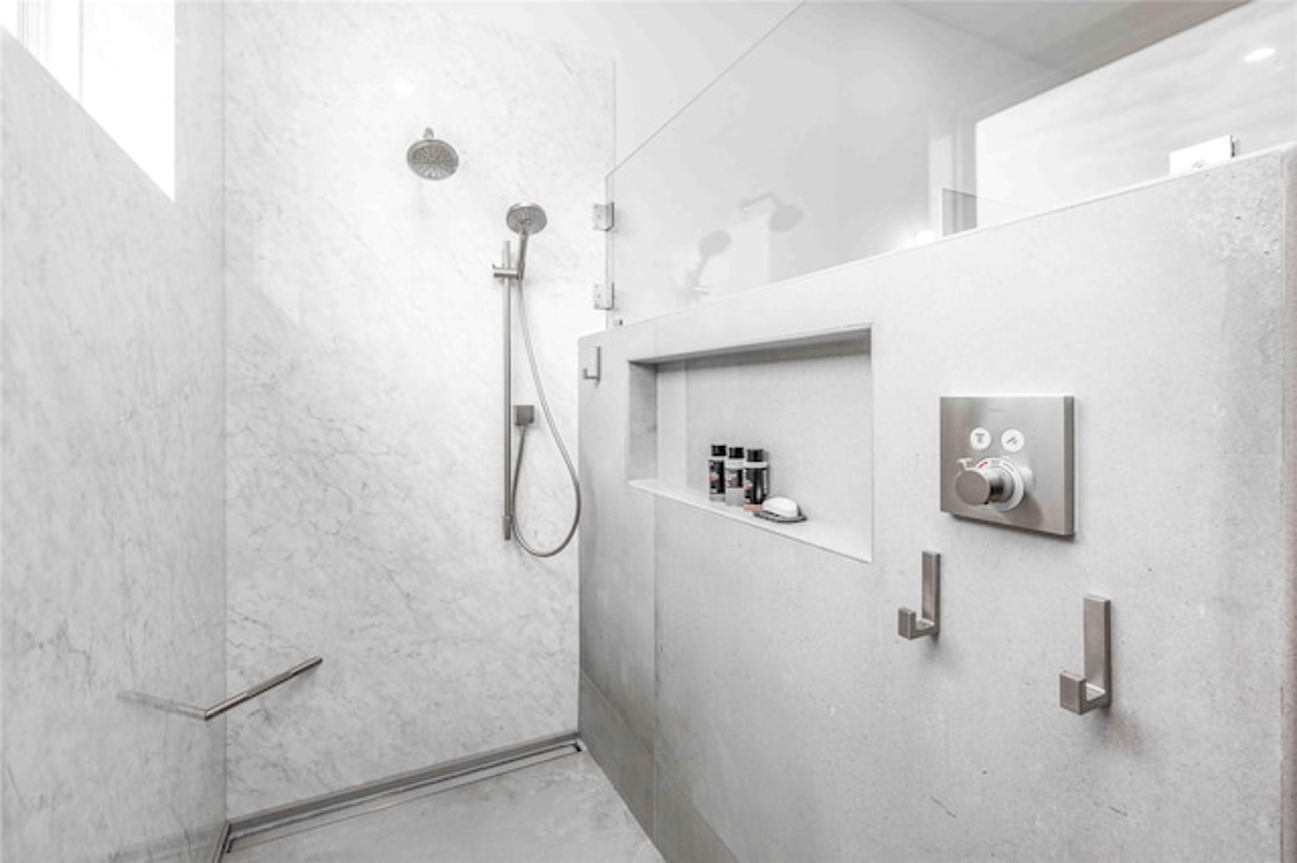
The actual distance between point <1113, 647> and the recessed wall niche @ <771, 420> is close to 666 millimetres.
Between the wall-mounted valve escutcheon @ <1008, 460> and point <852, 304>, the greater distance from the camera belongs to point <852, 304>.
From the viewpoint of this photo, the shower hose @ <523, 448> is 1810 millimetres away.
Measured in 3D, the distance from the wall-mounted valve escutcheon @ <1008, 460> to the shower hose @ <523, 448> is 1223 millimetres.
